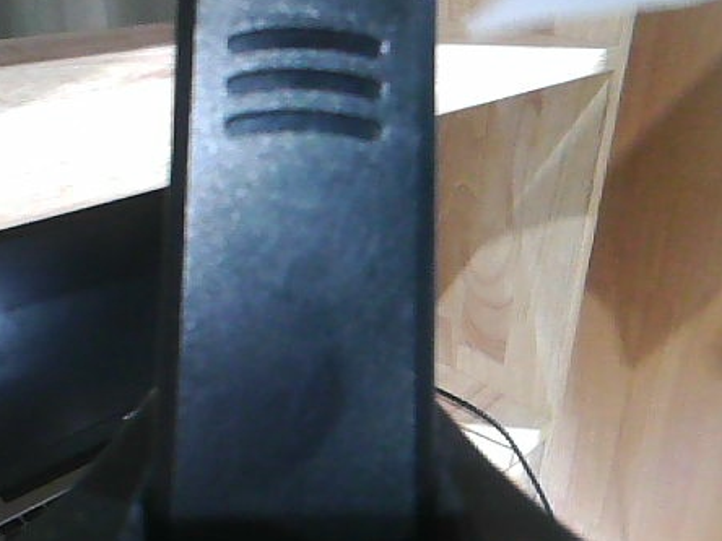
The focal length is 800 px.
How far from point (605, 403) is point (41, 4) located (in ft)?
2.178

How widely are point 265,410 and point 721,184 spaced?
71.8 cm

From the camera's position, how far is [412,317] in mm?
84

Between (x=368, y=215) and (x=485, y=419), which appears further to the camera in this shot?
(x=485, y=419)

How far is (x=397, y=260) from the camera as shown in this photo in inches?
3.30

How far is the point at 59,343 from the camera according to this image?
632mm

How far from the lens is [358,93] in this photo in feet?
0.277

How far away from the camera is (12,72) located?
462mm

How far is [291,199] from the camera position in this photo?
8.2 centimetres

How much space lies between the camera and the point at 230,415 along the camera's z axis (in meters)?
0.080

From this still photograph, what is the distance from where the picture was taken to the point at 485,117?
71.4 centimetres

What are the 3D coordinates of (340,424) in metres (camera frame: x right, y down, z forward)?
(-0.002, 0.015, 0.081)

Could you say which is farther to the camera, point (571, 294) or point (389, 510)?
point (571, 294)

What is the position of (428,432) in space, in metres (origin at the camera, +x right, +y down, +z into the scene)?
(0.007, 0.017, 0.085)

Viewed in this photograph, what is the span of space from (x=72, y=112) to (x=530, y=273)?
0.453 metres

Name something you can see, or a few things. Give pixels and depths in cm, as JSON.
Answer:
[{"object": "stapler", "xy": [300, 242], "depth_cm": 8.2}]

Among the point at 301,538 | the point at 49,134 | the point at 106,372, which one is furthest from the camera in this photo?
the point at 106,372
